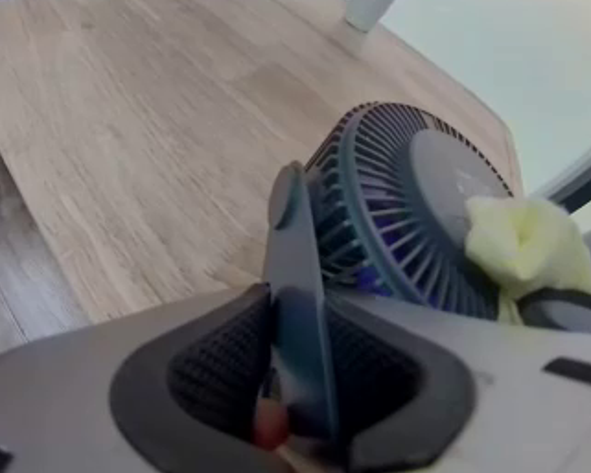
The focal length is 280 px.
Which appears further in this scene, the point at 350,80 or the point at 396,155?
the point at 350,80

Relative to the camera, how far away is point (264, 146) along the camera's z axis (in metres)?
0.200

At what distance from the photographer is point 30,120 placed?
12.7cm

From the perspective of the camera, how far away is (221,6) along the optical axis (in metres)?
0.264

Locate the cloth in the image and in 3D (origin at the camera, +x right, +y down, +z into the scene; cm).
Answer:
(531, 245), at (7.5, 0.8, 7.7)

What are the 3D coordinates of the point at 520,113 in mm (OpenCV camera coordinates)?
(775, -363, 734)

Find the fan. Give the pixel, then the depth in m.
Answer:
[407,205], 0.106 m

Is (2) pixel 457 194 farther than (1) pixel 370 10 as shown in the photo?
No

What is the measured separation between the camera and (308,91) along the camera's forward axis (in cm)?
25.5

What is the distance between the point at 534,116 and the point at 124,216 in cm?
112.9

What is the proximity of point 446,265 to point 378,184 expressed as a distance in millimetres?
40

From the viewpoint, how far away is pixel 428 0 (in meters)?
0.655

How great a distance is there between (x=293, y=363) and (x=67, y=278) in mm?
112

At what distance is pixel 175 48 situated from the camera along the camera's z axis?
20.2cm

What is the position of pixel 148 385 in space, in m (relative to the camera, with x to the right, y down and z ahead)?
(-0.031, 0.034, 0.057)

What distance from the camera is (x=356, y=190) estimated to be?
11.6cm

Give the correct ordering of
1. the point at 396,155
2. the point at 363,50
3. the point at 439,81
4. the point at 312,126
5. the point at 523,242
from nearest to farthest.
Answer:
the point at 523,242, the point at 396,155, the point at 312,126, the point at 363,50, the point at 439,81

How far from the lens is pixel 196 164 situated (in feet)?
0.560

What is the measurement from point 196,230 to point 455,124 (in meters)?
0.423
